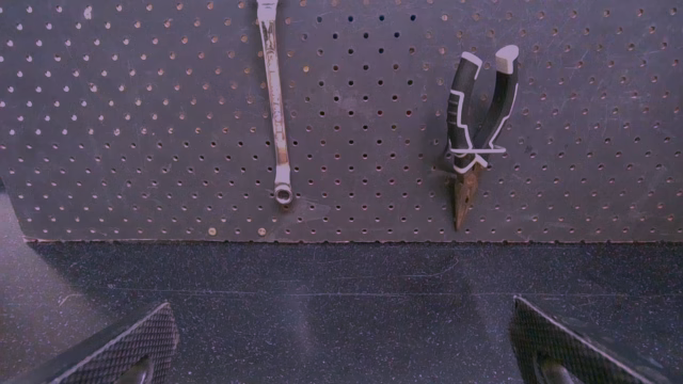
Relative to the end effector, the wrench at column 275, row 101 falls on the left.
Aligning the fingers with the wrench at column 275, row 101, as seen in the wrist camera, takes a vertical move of 9 millimetres up.
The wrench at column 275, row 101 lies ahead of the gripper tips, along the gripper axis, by 236 millimetres.
